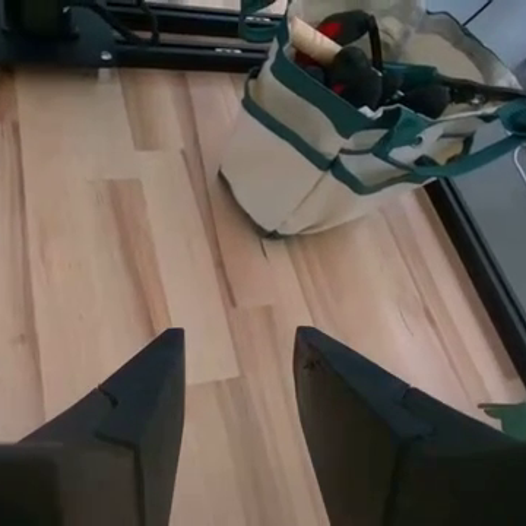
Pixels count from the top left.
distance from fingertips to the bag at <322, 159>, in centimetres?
About 21.8 centimetres
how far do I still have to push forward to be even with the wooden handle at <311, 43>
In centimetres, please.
About 23.8 centimetres
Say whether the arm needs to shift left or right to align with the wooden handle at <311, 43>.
Right
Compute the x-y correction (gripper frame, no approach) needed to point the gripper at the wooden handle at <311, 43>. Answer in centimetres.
6.1 centimetres to the right, 8.3 centimetres up
